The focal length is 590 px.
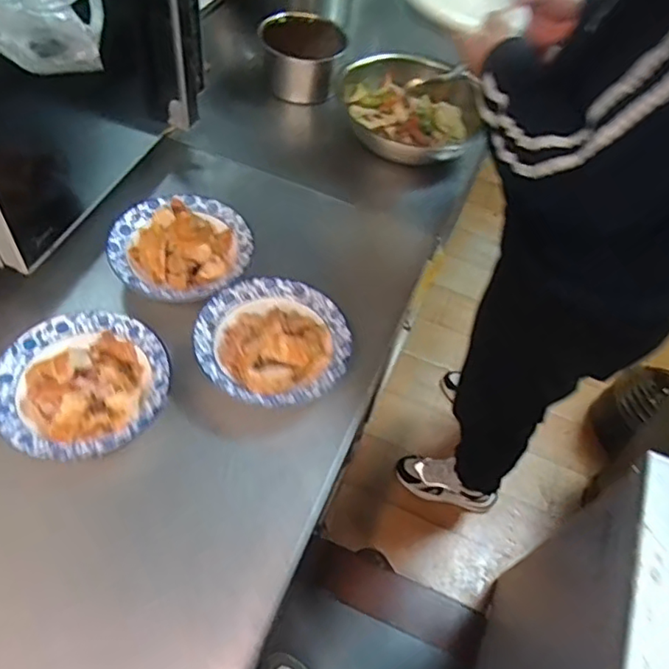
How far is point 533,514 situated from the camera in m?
1.370

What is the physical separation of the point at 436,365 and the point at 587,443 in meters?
0.410

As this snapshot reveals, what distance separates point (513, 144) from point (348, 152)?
16.84 inches

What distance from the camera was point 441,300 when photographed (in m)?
1.623

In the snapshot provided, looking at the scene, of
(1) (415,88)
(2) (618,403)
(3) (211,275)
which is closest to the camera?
(3) (211,275)

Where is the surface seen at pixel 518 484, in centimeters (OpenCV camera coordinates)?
(44.0, 35.9, 140.7)

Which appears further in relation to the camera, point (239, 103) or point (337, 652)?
point (337, 652)

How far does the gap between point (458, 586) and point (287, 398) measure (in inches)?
33.78

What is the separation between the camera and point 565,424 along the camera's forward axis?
1440mm

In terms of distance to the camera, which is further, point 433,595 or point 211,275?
point 433,595

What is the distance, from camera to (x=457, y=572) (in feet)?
4.199

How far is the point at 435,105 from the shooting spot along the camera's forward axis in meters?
0.920

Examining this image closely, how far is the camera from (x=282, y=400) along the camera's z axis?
61.9cm

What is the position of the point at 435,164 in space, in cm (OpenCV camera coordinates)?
(15.9, -26.9, 93.1)

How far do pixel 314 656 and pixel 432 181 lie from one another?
926 millimetres

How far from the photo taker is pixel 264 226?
86.5 centimetres

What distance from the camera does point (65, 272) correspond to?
2.525 ft

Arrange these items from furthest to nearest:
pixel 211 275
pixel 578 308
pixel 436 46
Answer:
pixel 436 46, pixel 578 308, pixel 211 275

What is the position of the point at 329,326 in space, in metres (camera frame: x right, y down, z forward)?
(-0.006, -0.010, 0.680)

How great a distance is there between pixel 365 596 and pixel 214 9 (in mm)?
1213

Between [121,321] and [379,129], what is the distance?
19.70 inches

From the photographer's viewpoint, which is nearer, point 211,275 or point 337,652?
point 211,275

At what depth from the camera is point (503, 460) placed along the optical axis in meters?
1.167
